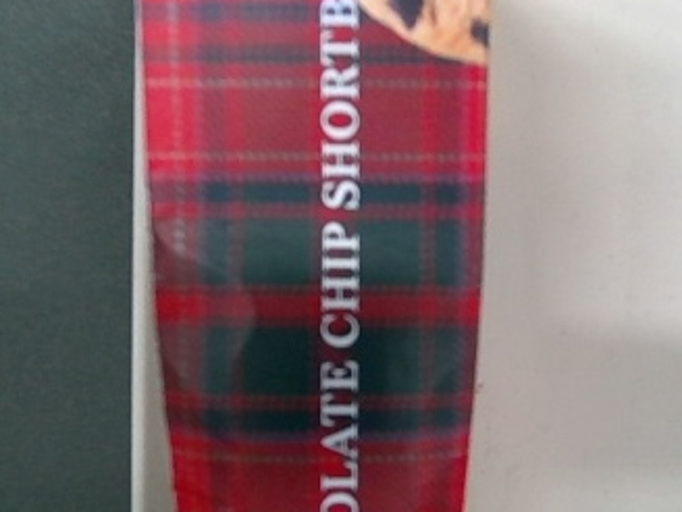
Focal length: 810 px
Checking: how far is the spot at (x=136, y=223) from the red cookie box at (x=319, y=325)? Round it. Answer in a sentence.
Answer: It's about 11 cm.
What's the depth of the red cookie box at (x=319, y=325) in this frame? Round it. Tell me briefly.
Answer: Roughly 9 cm.
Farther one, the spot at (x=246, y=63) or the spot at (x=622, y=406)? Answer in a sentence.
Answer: The spot at (x=622, y=406) is more distant.
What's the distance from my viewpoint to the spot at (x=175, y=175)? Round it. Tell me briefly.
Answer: Roughly 9 cm.
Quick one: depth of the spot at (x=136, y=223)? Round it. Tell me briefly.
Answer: 19 cm, roughly.
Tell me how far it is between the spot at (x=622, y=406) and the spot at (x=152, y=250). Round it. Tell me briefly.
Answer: Roughly 13 cm in a straight line.
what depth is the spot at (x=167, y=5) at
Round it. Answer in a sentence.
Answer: The depth is 9 cm.
